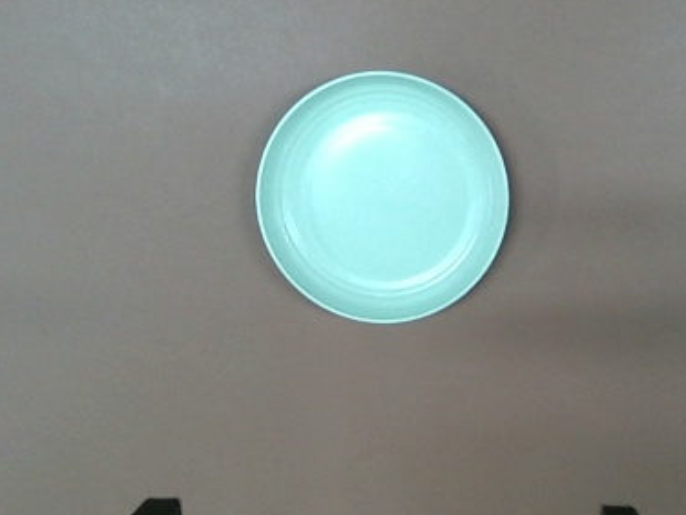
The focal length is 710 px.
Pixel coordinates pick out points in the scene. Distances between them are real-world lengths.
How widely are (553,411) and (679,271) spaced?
0.164 meters

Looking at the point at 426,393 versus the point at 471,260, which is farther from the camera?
the point at 426,393

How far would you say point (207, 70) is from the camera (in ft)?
1.908

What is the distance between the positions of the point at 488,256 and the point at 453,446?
183 millimetres

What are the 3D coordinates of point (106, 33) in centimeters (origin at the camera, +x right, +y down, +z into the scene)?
(-18.2, -17.5, 58.5)

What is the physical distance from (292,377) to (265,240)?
0.426ft

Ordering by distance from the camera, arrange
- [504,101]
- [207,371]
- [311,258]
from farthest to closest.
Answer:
[207,371], [311,258], [504,101]

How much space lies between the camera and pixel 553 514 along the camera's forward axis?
2.053ft

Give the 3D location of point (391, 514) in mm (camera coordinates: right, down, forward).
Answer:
(45, 236, 644)

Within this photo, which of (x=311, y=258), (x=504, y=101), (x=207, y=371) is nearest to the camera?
(x=504, y=101)

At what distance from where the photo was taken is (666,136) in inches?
21.54

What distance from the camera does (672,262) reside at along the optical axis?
22.34 inches

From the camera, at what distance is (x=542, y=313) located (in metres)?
0.589

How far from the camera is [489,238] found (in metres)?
0.561

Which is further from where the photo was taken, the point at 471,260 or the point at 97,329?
the point at 97,329

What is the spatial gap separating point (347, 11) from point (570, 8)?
17.4 centimetres

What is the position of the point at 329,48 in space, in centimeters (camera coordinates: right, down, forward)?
(-0.9, -16.4, 56.7)

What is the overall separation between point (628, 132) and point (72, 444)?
555mm

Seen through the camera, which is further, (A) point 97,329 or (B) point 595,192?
(A) point 97,329

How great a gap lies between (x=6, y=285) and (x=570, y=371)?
48.9 cm

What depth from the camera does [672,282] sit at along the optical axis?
1.872ft

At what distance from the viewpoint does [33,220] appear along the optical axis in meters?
0.624

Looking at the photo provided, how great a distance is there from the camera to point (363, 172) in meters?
0.580
